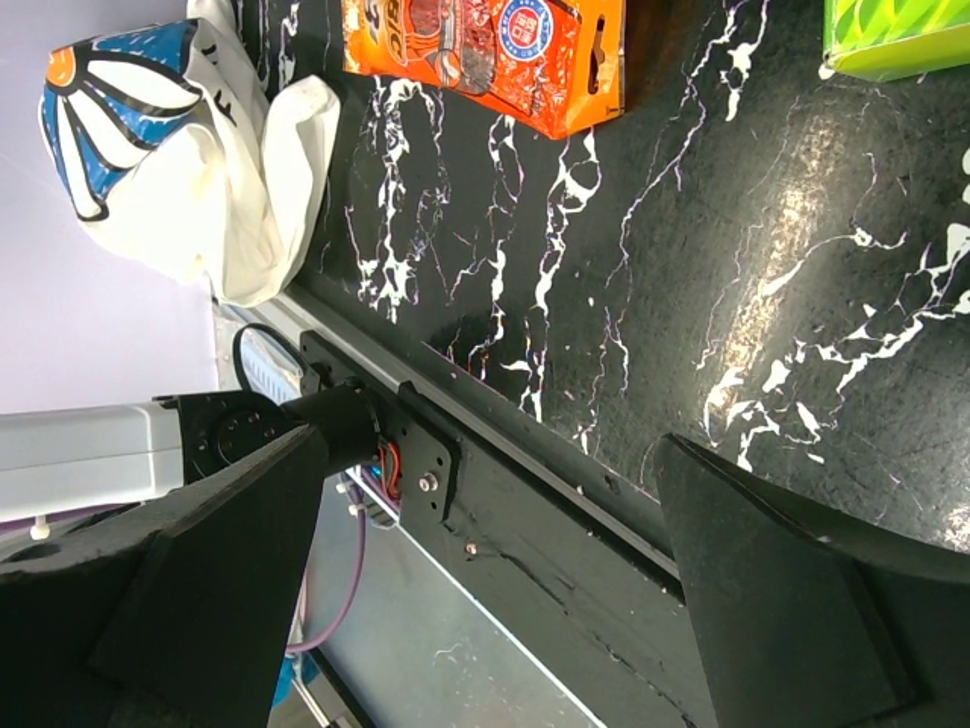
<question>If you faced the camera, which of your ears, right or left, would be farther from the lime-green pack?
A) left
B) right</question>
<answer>B) right</answer>
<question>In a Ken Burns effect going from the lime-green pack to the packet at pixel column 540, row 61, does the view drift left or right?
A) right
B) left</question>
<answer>B) left</answer>
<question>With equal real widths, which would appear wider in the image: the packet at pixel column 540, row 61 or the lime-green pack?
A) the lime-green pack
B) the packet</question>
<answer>A) the lime-green pack</answer>
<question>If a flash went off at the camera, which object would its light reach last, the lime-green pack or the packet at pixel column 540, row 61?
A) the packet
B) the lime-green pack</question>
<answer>A) the packet</answer>
